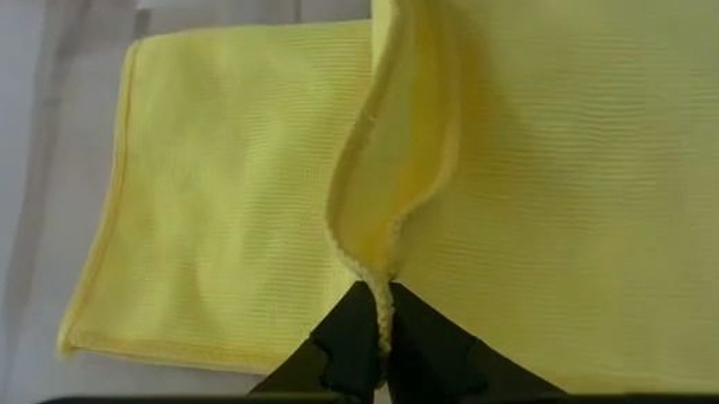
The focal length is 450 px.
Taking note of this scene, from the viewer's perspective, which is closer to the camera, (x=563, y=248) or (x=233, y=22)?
(x=563, y=248)

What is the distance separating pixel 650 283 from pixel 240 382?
137 mm

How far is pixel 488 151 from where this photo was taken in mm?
154

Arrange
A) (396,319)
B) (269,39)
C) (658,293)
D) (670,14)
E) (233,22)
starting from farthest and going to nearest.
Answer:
(233,22), (269,39), (670,14), (658,293), (396,319)

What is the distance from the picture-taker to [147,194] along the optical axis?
0.585 ft

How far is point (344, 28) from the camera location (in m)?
0.184

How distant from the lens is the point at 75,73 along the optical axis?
0.220 meters

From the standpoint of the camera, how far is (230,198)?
170 millimetres

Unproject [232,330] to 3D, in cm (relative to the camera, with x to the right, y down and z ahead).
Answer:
(-4.5, 4.5, 15.5)

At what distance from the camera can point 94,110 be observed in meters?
0.210

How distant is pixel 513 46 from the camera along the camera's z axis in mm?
159

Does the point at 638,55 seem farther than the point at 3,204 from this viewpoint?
No

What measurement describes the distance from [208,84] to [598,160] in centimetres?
15.0

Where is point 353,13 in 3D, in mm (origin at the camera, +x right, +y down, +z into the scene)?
(-3, -85, 208)

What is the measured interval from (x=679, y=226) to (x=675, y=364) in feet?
0.136

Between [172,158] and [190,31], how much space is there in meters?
0.060

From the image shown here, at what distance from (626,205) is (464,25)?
8.0cm

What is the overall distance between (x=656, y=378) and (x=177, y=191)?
0.174 m

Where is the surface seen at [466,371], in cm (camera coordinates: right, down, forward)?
(1.5, 2.4, 6.4)

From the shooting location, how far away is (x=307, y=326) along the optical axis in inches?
5.93

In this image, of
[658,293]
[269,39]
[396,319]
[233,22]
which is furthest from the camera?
[233,22]

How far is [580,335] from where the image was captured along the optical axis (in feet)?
0.448

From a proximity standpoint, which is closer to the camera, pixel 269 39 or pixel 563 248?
pixel 563 248
